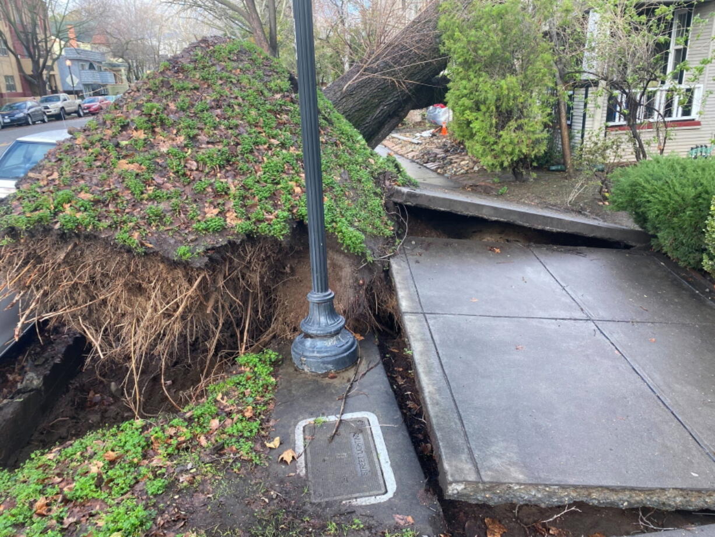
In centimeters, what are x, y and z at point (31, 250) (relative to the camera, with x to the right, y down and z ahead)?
(-277, -15, 432)

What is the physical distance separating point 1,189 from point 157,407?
512cm

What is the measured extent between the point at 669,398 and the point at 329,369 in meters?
2.37

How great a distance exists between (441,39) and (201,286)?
7130 mm

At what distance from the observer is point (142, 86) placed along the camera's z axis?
584cm

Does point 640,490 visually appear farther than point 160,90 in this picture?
No

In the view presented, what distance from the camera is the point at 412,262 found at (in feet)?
17.4

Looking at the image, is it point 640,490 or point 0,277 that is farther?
point 0,277

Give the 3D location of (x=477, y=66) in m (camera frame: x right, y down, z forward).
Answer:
(2.07, -3.48, 8.79)

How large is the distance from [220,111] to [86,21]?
41.8m

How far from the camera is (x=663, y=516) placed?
2803mm

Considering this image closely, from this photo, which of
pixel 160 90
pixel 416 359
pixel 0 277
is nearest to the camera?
pixel 416 359

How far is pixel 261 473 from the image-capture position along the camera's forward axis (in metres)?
3.14

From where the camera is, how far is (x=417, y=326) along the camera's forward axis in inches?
159

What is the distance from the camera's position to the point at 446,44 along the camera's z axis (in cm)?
882

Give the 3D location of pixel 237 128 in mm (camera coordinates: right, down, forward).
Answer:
(-1306, -1514, 5523)

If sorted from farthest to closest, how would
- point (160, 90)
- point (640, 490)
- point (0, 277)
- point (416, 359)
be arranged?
point (160, 90)
point (0, 277)
point (416, 359)
point (640, 490)

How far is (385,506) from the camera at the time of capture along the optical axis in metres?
2.86

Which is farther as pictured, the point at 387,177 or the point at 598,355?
the point at 387,177

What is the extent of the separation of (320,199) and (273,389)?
5.01ft

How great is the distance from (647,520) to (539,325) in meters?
1.63

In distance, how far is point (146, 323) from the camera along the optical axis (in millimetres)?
4367

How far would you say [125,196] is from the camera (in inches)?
178
